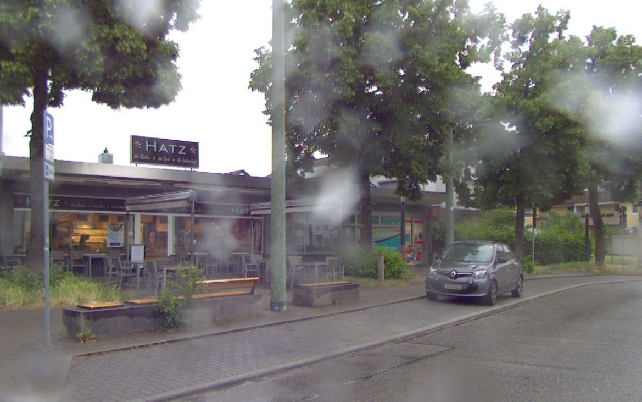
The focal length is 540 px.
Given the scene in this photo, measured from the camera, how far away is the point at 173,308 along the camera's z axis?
29.1 ft

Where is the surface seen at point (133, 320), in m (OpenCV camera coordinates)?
(-3.00, 1.83, 8.26)

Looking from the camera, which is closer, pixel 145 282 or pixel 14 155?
pixel 145 282

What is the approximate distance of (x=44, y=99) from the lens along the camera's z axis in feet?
48.9

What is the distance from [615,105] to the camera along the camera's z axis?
30.0 meters

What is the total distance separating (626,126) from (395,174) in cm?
1470

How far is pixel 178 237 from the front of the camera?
24.9m

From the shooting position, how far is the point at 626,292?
9.10 m

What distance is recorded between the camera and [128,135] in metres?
19.3

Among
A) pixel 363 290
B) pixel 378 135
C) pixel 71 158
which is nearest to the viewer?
pixel 363 290

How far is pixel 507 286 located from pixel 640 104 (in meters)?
18.7

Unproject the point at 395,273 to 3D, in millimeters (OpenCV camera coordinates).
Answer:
(2633, 2536, 19980)

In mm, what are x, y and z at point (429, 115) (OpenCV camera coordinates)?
(3605, -2768, 19254)

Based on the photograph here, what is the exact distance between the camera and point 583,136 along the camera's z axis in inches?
1105

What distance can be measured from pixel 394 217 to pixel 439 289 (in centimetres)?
1572

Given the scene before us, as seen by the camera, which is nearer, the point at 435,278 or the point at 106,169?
the point at 435,278

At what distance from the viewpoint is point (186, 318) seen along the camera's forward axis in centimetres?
908

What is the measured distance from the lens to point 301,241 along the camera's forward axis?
2557cm

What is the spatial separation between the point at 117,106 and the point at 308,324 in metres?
9.99

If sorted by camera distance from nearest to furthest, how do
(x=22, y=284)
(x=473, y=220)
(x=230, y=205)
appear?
(x=22, y=284)
(x=230, y=205)
(x=473, y=220)

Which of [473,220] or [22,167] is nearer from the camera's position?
[22,167]

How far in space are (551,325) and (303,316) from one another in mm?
4495

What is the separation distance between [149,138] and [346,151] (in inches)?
290
